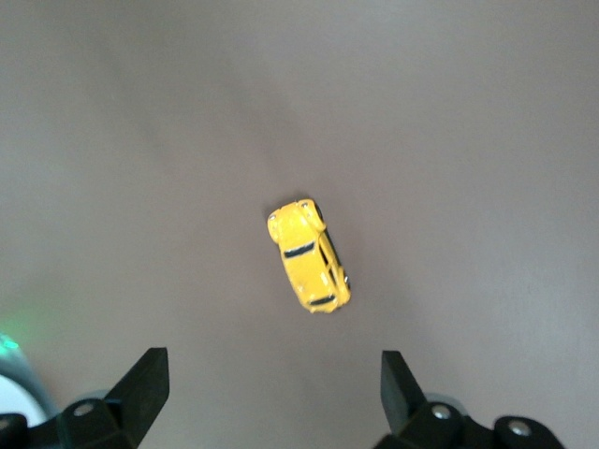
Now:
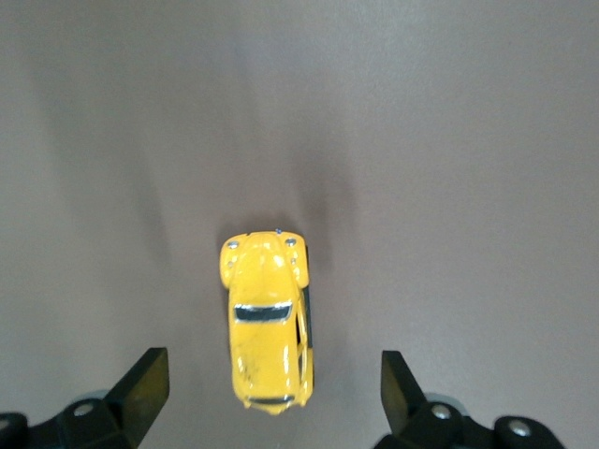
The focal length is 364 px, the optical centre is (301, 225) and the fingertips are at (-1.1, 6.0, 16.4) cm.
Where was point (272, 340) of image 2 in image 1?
[309, 264]
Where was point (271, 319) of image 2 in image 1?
[304, 253]
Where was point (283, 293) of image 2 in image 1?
[308, 236]
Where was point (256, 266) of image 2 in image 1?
[289, 225]
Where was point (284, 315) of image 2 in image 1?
[311, 248]
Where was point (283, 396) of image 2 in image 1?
[328, 295]
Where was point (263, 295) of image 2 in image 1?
[297, 240]
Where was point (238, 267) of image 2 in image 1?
[279, 229]
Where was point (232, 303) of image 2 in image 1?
[282, 251]
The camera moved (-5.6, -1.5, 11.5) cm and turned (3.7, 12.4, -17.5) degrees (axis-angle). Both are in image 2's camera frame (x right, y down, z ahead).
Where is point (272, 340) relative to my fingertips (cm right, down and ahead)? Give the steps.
In image 1: (309, 264)
Lens distortion: small
Corrected for the turn = (309, 264) rotated by (-3.7, -12.4, 17.5) degrees = (214, 277)
Parallax in y = 277 - 340 = -63 px
Pixels from centre = 277 - 225 = 52 px
Depth = (focal length * move down - pixels from centre * move ahead) / parallax = (364 * (-1.5) - 52 * 11.5) / (-63) = (-546 - 598) / (-63) = -1144 / (-63) = 18.2 cm
Right of the camera = (x - centre x) * depth / focal length = (272 - 301) * 18.2 / 364 = -1.4 cm
Down from the camera = (y - centre y) * depth / focal length = (340 - 225) * 18.2 / 364 = 5.8 cm
From the fingertips = (right, down, depth) - fingertips = (-1.4, 5.8, 18.2) - (-1.1, 6.0, 16.4) = (-0.3, -0.2, 1.8) cm
Would the fingertips close on that exact spot? no
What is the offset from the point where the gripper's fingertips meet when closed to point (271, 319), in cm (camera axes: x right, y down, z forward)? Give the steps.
In image 1: (304, 253)
Lens distortion: small
Corrected for the turn = (304, 253) rotated by (-3.7, -12.4, 17.5) degrees = (212, 265)
Parallax in x = 212 - 271 = -59 px
Pixels from centre = 212 - 301 = -89 px
Depth = (focal length * move right - pixels from centre * move ahead) / parallax = (364 * (-5.6) - (-89) * 11.5) / (-59) = (-2038.4 - (-1023.5)) / (-59) = -1014.9 / (-59) = 17.2 cm
Right of the camera = (x - centre x) * depth / focal length = (271 - 301) * 17.2 / 364 = -1.4 cm
Down from the camera = (y - centre y) * depth / focal length = (319 - 225) * 17.2 / 364 = 4.4 cm
From the fingertips = (right, down, depth) - fingertips = (-1.4, 4.4, 17.2) - (-1.1, 6.0, 16.4) = (-0.3, -1.6, 0.8) cm
Would the fingertips close on that exact spot? maybe
